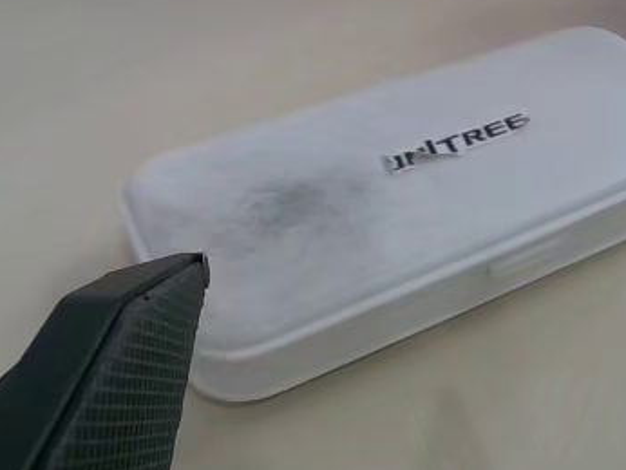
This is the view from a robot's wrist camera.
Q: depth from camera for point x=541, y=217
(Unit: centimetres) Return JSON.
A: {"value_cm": 17.4}
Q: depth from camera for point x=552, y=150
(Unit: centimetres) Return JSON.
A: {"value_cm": 19.1}
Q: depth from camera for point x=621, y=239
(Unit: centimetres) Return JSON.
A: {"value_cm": 19.5}
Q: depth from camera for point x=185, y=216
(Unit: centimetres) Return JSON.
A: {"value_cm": 18.6}
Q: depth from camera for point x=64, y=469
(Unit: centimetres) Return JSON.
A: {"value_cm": 6.3}
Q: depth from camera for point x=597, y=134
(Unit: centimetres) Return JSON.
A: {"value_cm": 19.5}
